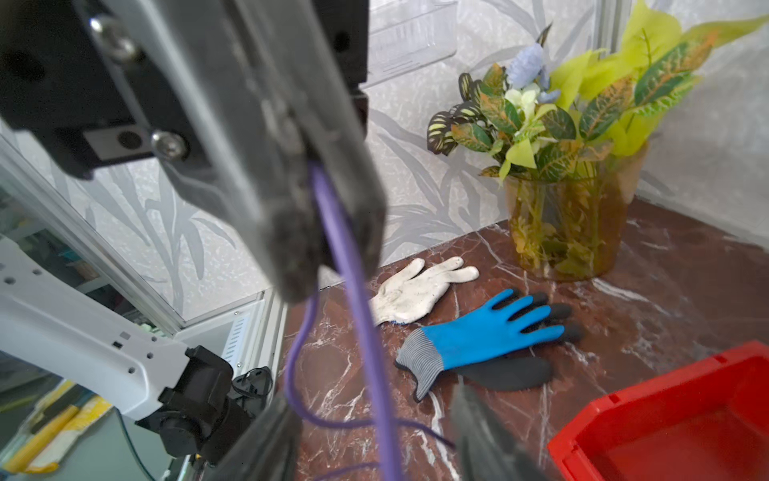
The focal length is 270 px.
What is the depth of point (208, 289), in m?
0.632
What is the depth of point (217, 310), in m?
0.650
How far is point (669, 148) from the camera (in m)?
0.457
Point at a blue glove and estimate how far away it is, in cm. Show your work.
Position in the image: (466, 341)
Edges: (407, 370), (550, 305)
Span in pixels = √((550 − 407)² + (370 − 305)²) = 157 px
Physical span ≈ 20.4 cm
Distance = focal length × physical span ÷ span in pixels = 270 × 20.4 ÷ 157 = 35.1 cm
